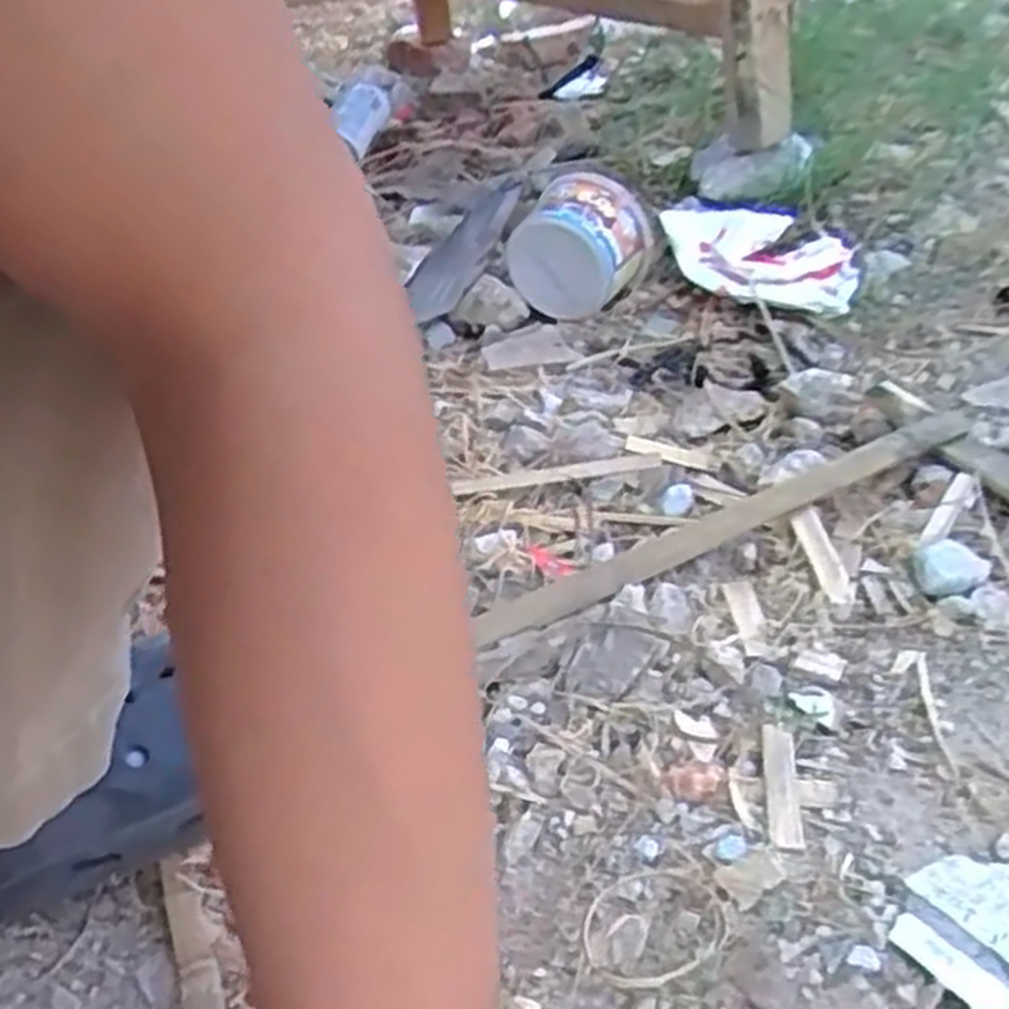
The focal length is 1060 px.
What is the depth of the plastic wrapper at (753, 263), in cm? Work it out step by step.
Endpoints: (669, 243), (860, 272)
Actual size ≈ 15.7 cm
Size in pixels = √((860 − 669)² + (272 − 243)²) = 193 px
Distance from the camera = focal length × actual size ÷ size in pixels = 1060 × 15.7 ÷ 193 = 86.2 cm
